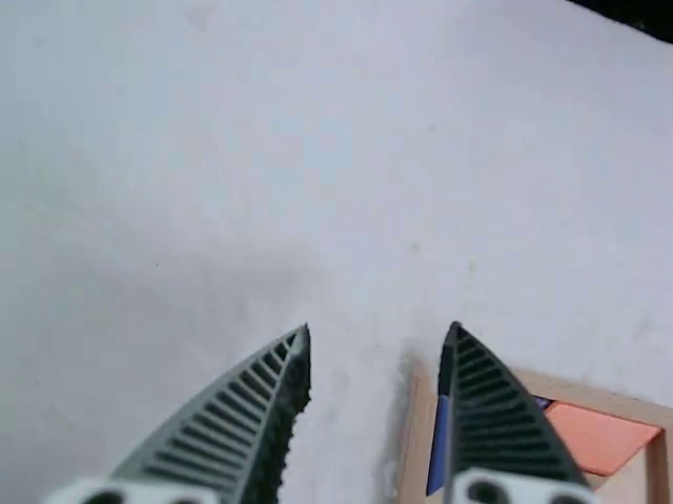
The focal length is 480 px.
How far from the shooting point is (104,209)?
0.194 meters

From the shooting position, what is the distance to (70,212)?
0.628 ft

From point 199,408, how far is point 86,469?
0.316 ft

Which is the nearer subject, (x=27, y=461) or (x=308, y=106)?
(x=27, y=461)

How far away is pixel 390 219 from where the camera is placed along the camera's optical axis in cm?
21.2

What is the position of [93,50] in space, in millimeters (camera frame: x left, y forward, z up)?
(105, 218, 89)

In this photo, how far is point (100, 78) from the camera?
21.4 centimetres

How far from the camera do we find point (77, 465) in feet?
0.533

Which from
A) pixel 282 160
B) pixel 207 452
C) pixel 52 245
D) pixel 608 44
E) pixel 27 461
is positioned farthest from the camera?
pixel 608 44

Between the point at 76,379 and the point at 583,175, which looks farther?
the point at 583,175

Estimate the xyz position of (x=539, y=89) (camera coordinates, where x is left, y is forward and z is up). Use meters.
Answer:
(-0.112, 0.251, 0.082)

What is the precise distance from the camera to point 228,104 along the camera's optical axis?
219mm

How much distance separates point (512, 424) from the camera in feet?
0.315

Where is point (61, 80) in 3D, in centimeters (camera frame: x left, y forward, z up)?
(11.6, 21.1, 7.3)

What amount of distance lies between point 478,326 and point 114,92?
0.188m

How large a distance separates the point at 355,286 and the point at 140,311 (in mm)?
85

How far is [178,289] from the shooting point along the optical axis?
0.188m

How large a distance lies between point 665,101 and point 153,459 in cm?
30.4

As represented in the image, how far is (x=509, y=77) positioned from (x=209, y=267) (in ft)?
0.596

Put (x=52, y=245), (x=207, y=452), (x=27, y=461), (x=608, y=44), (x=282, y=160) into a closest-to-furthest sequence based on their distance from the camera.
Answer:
(x=207, y=452) < (x=27, y=461) < (x=52, y=245) < (x=282, y=160) < (x=608, y=44)

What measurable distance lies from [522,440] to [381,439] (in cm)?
9.6

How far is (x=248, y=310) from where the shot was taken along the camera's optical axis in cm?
18.9
